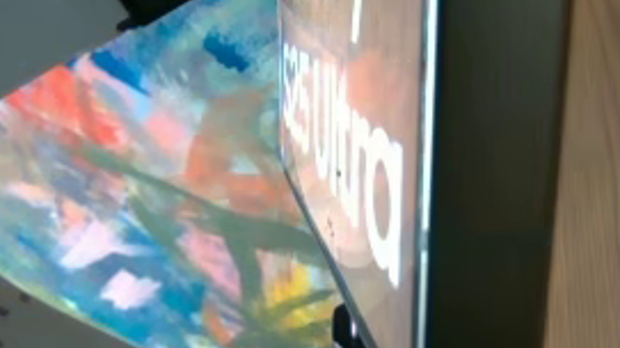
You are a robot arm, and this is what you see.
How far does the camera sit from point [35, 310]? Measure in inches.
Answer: 14.5 in.
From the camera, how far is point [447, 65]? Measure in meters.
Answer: 0.043 m.
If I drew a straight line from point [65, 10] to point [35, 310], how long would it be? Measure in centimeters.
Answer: 16.9 cm.
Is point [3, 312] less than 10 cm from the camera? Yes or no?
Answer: No.
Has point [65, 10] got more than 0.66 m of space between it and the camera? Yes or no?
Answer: No.
